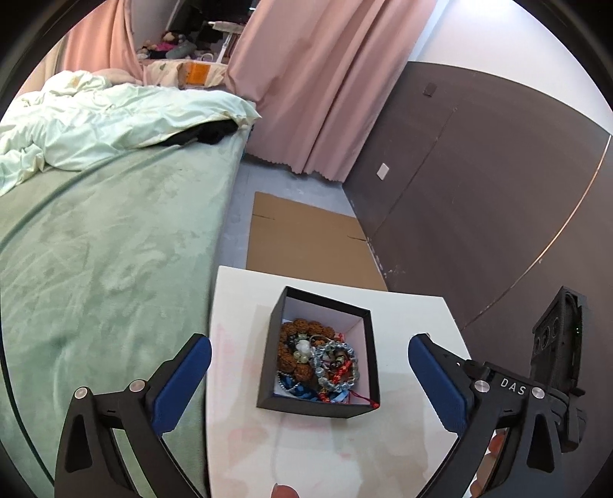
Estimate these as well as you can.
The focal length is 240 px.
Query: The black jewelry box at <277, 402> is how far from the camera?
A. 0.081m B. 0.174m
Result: B
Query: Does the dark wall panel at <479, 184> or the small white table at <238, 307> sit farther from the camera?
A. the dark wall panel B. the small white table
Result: A
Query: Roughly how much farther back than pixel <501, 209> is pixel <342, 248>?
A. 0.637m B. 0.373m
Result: A
